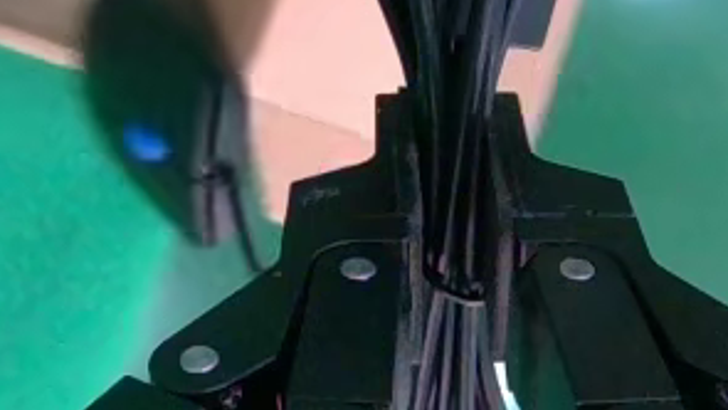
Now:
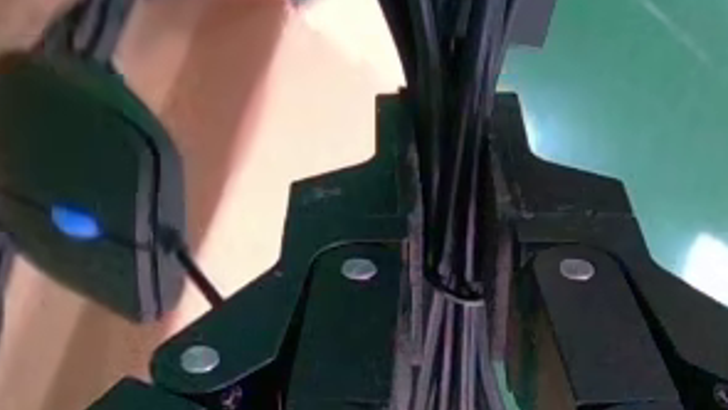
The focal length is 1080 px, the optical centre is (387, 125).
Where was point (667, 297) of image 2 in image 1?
on the gripper
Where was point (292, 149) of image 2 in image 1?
out of view
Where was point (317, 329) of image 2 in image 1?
on the gripper
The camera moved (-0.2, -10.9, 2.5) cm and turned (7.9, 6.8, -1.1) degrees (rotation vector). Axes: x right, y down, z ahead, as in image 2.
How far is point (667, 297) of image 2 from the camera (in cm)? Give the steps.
Same point in image 1: it moves with the camera, so can't triangulate
Estimated depth ≈ 10.9 cm
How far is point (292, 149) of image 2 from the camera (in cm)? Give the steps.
Same point in image 1: out of view, so can't triangulate
Estimated depth ≈ 49.3 cm
